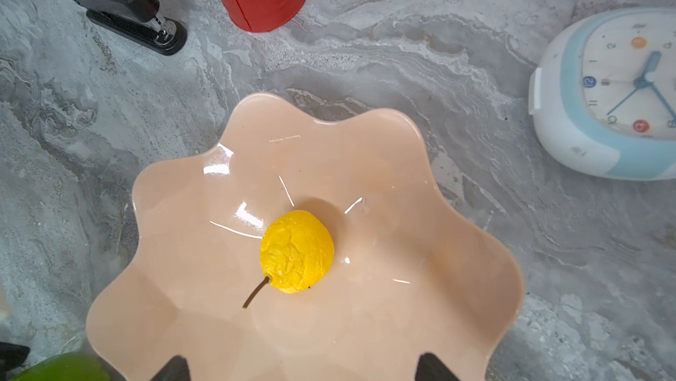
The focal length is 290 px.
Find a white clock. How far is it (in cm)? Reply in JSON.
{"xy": [634, 80], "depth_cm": 17.5}
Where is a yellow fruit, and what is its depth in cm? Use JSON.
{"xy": [296, 245], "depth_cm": 18.4}
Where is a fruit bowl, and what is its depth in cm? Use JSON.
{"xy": [301, 364], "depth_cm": 21.0}
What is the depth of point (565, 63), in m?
0.19
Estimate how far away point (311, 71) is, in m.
0.27
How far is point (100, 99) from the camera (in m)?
0.33
